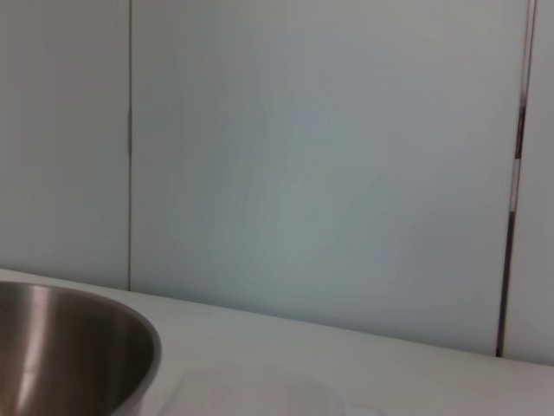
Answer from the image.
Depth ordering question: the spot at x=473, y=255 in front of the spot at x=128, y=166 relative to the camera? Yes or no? yes
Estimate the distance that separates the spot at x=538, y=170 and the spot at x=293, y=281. 9.8 in
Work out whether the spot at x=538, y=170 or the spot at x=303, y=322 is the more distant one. the spot at x=303, y=322
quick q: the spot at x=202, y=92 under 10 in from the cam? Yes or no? no
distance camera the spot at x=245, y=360 17.1 in
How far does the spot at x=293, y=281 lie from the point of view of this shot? 21.3 in
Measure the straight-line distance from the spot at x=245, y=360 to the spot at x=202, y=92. 10.8 in
